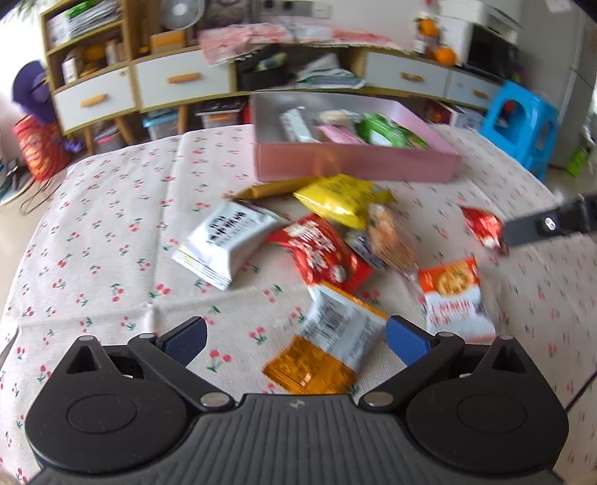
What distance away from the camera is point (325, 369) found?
0.484 feet

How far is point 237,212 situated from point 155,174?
6.04 inches

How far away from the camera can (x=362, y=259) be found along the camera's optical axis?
0.20 metres

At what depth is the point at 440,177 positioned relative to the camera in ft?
1.01

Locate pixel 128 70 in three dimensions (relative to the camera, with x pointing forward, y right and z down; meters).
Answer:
(0.724, -0.622, -0.681)

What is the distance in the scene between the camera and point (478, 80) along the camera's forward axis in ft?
3.31

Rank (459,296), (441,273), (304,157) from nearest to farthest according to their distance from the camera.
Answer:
(459,296) < (441,273) < (304,157)

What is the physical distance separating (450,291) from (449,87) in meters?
1.38

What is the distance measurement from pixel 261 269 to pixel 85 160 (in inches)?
14.60

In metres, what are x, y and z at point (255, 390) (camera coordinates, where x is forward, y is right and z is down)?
(0.149, -0.024, 0.081)

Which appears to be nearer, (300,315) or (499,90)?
(300,315)

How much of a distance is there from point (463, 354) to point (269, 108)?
1.377ft

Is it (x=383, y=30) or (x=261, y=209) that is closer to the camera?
(x=261, y=209)

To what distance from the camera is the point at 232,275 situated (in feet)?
0.64

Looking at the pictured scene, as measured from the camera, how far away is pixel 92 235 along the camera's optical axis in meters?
0.23

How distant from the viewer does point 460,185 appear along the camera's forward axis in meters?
0.32

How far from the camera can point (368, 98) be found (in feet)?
1.33

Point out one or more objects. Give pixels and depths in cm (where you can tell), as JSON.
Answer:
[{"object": "blue stool", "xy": [519, 123]}, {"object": "pink box", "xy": [355, 160], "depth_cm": 27.8}, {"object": "red packet", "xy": [321, 254], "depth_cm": 19.2}, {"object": "yellow packet", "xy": [343, 200], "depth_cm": 21.4}, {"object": "red wrapper", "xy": [483, 226], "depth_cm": 23.4}, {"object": "orange-and-white packet", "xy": [325, 347], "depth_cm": 15.3}]
